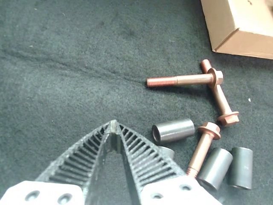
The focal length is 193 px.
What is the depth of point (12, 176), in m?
0.14
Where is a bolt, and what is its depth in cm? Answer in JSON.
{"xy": [203, 144], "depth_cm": 17.1}
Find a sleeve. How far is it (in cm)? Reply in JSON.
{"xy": [173, 129], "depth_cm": 16.4}
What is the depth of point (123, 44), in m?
0.20
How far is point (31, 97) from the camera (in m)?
0.16
